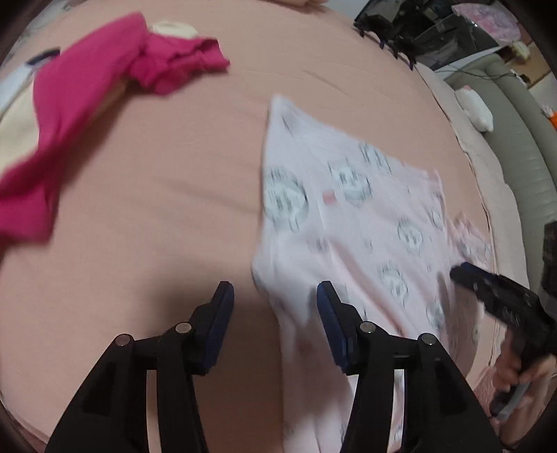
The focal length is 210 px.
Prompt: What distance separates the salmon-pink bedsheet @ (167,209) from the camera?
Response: 121mm.

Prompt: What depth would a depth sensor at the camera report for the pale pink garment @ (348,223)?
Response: 150mm.

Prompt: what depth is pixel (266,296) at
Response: 122mm.

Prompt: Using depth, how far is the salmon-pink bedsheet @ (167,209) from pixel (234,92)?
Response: 131mm.

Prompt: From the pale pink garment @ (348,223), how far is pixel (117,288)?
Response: 159mm.

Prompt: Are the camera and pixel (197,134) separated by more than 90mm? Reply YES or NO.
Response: YES.

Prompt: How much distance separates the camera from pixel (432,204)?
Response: 204mm.

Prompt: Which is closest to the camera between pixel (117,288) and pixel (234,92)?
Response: Pixel (117,288).

